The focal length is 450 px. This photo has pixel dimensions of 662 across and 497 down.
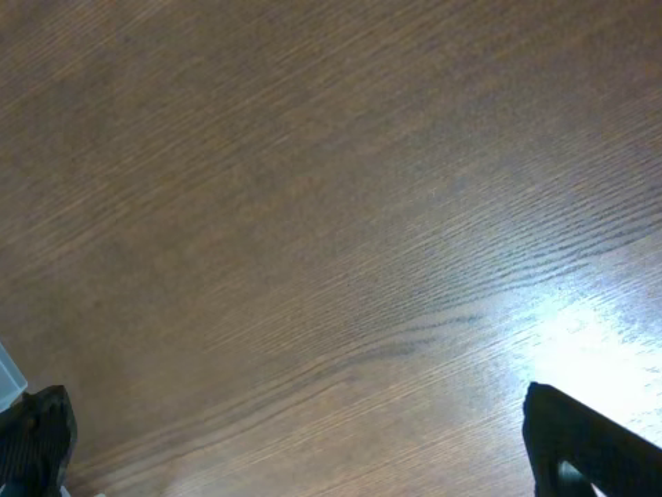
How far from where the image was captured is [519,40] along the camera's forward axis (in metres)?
0.277

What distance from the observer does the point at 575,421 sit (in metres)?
0.079

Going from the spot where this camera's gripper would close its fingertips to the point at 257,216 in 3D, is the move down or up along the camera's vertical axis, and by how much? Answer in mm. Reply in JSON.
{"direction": "up", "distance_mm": 56}

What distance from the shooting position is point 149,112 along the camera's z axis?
27.7cm

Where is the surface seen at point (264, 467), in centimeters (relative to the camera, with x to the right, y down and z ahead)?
(-5.1, 16.4, 33.1)

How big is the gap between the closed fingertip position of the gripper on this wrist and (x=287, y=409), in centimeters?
24.3

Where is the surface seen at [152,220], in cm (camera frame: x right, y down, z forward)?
(-12.0, -1.9, 29.1)

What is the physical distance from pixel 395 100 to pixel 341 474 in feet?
0.875

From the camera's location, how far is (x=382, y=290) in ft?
1.004

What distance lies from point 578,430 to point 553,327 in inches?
10.28

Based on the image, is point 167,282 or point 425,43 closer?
point 425,43

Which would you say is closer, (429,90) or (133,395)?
(429,90)

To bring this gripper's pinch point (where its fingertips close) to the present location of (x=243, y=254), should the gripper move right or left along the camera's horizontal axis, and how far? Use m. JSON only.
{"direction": "left", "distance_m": 0.050}

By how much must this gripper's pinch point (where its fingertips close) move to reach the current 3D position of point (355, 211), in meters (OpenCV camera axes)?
(0.024, -0.058, 0.200)

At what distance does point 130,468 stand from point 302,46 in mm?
328

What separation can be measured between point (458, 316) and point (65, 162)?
283 mm

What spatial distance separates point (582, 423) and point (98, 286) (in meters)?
0.301

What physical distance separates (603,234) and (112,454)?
1.246 ft

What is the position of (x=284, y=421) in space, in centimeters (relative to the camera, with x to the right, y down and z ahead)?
(-3.4, 12.6, 32.4)

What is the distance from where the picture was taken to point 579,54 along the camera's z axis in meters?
0.280

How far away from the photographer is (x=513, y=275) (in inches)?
12.06

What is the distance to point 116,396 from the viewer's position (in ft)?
1.038

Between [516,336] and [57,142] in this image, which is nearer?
[57,142]

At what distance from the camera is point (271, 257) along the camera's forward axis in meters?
0.299

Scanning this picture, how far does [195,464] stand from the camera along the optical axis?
32.9cm
